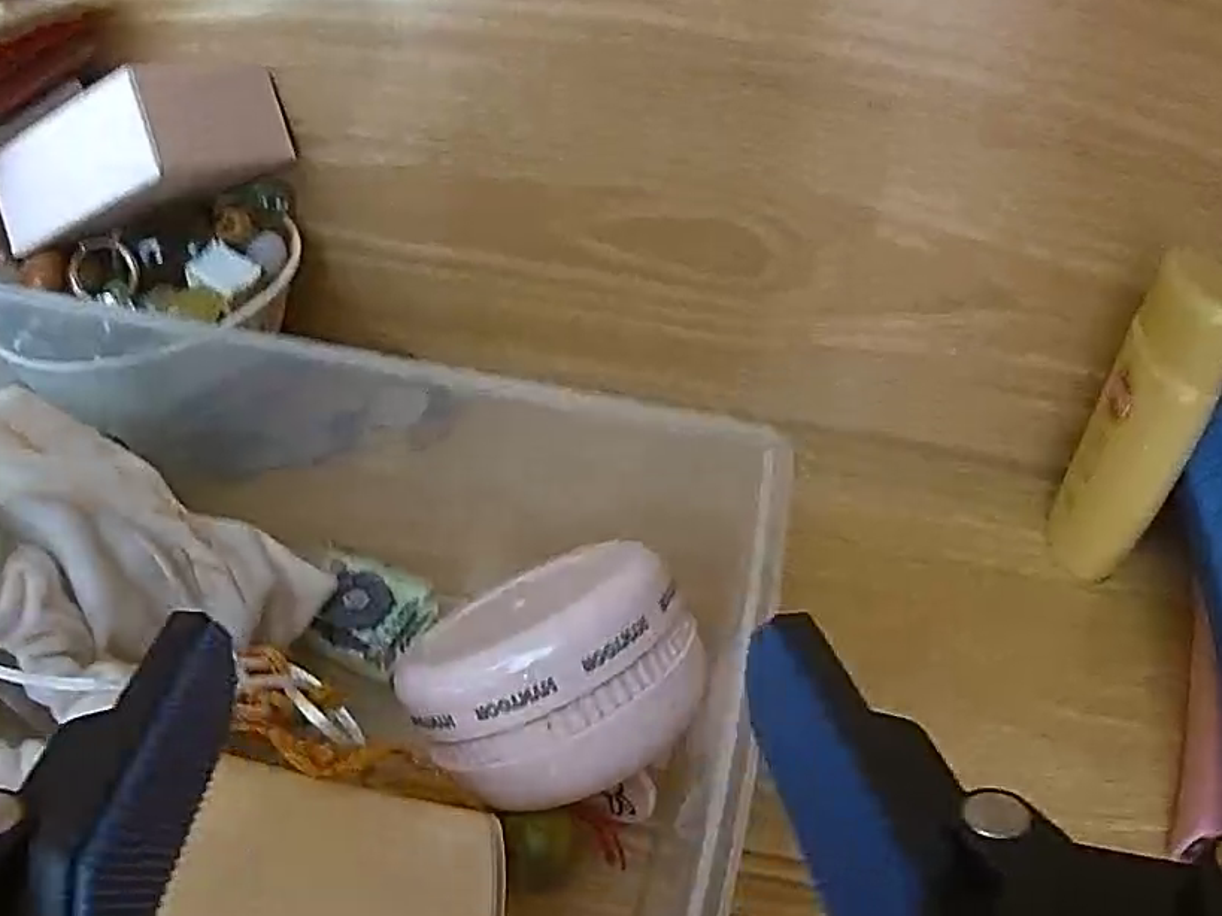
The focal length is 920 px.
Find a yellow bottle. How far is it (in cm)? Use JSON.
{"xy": [1151, 418], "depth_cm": 20.2}
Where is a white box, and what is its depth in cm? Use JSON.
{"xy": [84, 172], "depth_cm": 24.4}
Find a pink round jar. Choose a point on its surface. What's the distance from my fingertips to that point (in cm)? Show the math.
Where the fingertips would meet: at (492, 654), depth ~ 12.9 cm
Pink round jar: at (554, 679), depth ~ 15.7 cm
Forward = object depth - fingertip depth = 15.7 - 12.9 = 2.8 cm
Right of the fingertips ~ 1.1 cm
Down from the fingertips ~ 1.3 cm
Distance = sqrt(forward**2 + right**2 + down**2) = sqrt(2.8**2 + 1.1**2 + 1.3**2) = 3.3 cm
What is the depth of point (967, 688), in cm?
21.6
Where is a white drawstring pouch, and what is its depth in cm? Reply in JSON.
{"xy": [54, 545], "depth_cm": 16.3}
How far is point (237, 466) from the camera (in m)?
0.244
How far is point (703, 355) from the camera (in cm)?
29.8
